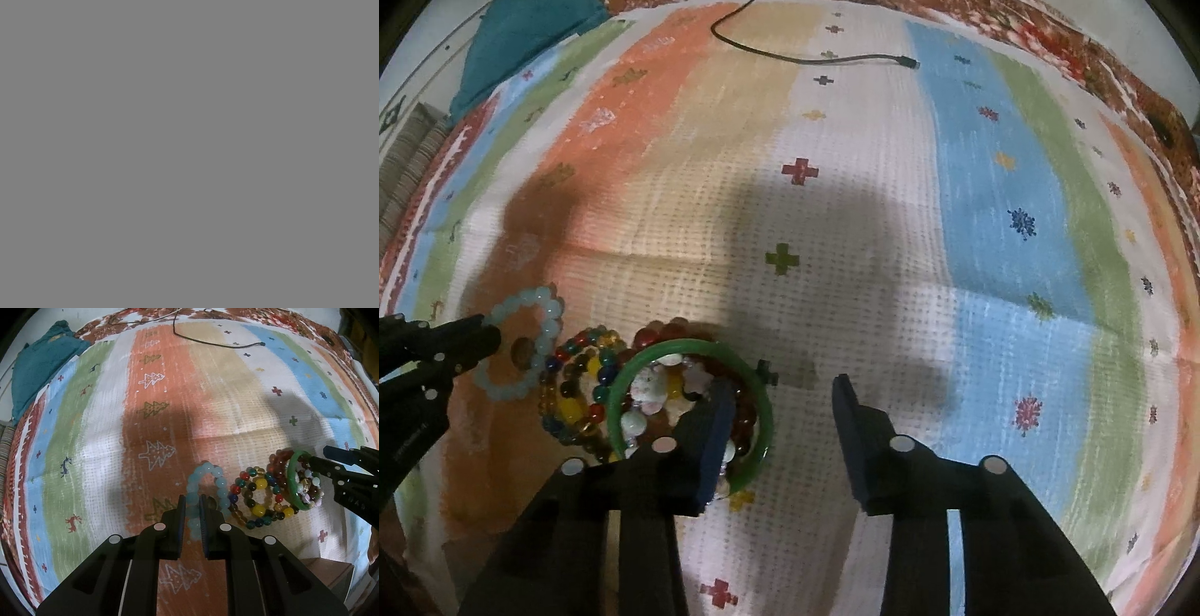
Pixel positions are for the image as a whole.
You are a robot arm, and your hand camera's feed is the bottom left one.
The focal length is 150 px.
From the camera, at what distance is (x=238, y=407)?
0.173m

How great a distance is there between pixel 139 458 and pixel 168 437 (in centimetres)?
4.1

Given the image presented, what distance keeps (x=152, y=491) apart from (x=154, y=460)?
3.3 centimetres

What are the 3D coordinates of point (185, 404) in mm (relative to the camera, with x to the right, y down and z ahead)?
(-9, -76, 176)

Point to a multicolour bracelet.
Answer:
(258, 497)

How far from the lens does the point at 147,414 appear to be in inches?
6.73

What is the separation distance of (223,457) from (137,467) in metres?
0.093

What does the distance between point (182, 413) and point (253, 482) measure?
117 millimetres

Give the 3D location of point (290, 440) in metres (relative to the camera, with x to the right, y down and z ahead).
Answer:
(0.130, -0.031, 0.159)

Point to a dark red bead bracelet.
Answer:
(277, 462)

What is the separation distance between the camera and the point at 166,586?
108 millimetres

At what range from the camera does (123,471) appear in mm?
149

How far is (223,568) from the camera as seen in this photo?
0.117 meters

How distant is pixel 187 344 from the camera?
0.733 feet

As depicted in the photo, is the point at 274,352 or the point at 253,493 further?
the point at 274,352

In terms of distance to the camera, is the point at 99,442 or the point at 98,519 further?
the point at 99,442

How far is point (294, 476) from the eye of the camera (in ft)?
0.411

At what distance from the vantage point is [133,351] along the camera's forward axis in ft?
0.735

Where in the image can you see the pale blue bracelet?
(206, 488)
